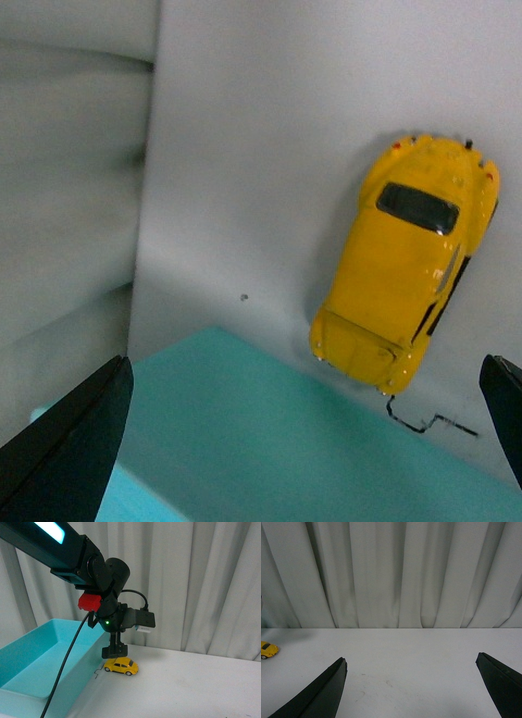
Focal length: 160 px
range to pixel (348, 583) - 20.0 inches
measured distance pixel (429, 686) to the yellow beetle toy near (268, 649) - 18.1 inches
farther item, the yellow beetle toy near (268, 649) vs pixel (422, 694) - the yellow beetle toy near (268, 649)
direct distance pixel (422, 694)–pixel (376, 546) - 15.2 inches
